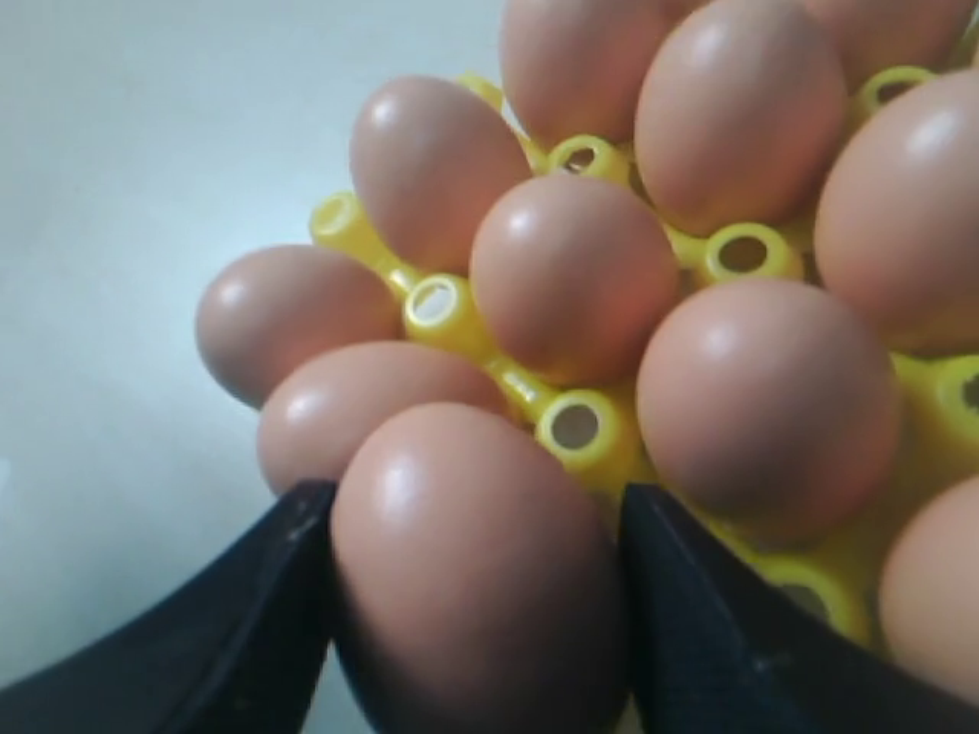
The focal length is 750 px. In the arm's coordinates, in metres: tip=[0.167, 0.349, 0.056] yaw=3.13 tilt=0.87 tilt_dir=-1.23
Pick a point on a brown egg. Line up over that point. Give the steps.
Brown egg: pixel (476, 574)
Going straight down, the gripper lands at: (483, 536)
Gap right in the image ≈ 0.009 m
Gap up in the image ≈ -0.010 m
Image right, in the arm's axes = (cos(yaw), sin(yaw)) = (cos(3.13), sin(3.13)) = (-1.000, 0.012)
Image up, in the arm's axes = (-sin(yaw), cos(yaw)) = (-0.012, -1.000)
Move = gap right · image right + gap up · image up = 0.009 · (-1.000, 0.012) + (-0.010) · (-0.012, -1.000) = (-0.009, 0.010) m
New position = tip + move = (0.167, 0.349) + (-0.009, 0.010) = (0.158, 0.359) m
Distance to move = √((-0.009)² + 0.010²) = 0.013 m
Lined up already (within 0.02 m)? 0.013 < 0.02, so yes
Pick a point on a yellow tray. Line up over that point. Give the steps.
Yellow tray: pixel (577, 427)
Going straight down, the gripper lands at: (483, 536)
Gap right in the image ≈ 0.010 m
Gap up in the image ≈ 0.025 m
Image right, in the arm's axes = (cos(yaw), sin(yaw)) = (cos(3.13), sin(3.13)) = (-1.000, 0.012)
Image up, in the arm's axes = (-sin(yaw), cos(yaw)) = (-0.012, -1.000)
Move = gap right · image right + gap up · image up = 0.010 · (-1.000, 0.012) + 0.025 · (-0.012, -1.000) = (-0.010, -0.025) m
New position = tip + move = (0.167, 0.349) + (-0.010, -0.025) = (0.157, 0.324) m
Distance to move = √((-0.010)² + (-0.025)²) = 0.027 m
Lined up already (within 0.02 m)? 0.027 ≥ 0.02, so no
